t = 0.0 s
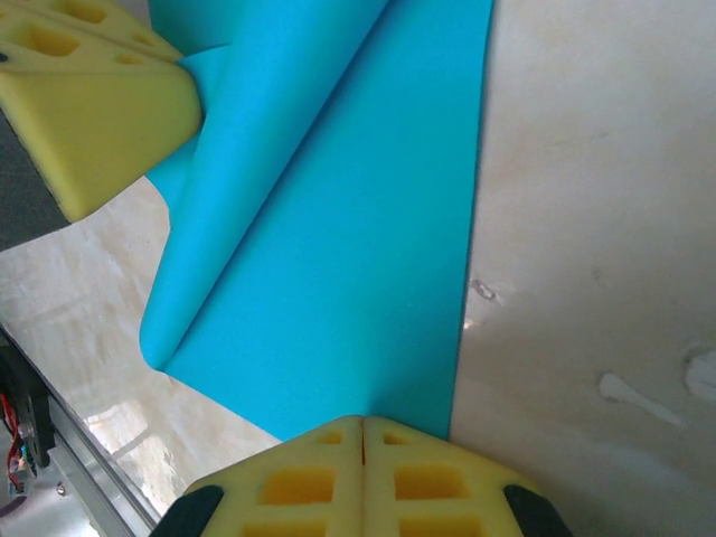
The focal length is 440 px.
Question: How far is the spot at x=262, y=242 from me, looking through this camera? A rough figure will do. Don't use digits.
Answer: one hundred three millimetres

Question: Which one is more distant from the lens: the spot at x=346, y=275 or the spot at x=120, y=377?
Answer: the spot at x=120, y=377

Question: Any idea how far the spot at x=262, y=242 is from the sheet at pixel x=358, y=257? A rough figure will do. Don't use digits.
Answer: twenty-nine millimetres

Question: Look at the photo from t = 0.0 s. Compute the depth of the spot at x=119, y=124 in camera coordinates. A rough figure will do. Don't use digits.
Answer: ninety-three millimetres

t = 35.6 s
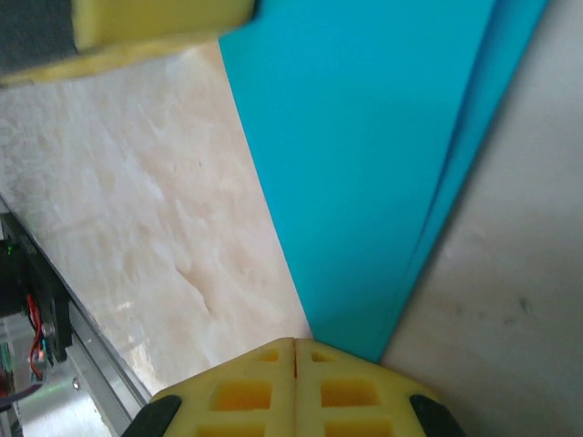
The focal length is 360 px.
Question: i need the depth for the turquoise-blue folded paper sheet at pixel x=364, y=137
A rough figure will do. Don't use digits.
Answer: seventy millimetres

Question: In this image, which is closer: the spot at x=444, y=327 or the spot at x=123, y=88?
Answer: the spot at x=444, y=327

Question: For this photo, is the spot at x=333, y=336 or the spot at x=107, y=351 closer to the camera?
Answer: the spot at x=333, y=336

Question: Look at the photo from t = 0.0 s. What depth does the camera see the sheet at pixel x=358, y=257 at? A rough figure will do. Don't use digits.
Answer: eighty-five millimetres

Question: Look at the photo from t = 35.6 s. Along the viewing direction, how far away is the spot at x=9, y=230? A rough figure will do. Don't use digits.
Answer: three hundred sixty-three millimetres

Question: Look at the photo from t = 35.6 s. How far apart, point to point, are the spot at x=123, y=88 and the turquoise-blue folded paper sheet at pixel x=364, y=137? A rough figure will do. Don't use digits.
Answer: one hundred eighteen millimetres

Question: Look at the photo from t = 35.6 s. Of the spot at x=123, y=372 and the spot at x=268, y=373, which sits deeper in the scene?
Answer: the spot at x=123, y=372

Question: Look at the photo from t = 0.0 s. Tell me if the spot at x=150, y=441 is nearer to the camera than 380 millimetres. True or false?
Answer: true

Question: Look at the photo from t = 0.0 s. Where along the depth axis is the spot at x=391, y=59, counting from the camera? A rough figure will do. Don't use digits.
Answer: seventy-one millimetres

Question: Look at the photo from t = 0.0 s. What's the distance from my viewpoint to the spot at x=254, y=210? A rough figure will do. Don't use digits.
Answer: ninety-four millimetres

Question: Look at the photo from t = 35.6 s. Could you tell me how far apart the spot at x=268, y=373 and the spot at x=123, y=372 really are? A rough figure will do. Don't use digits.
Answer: one hundred seventy-three millimetres

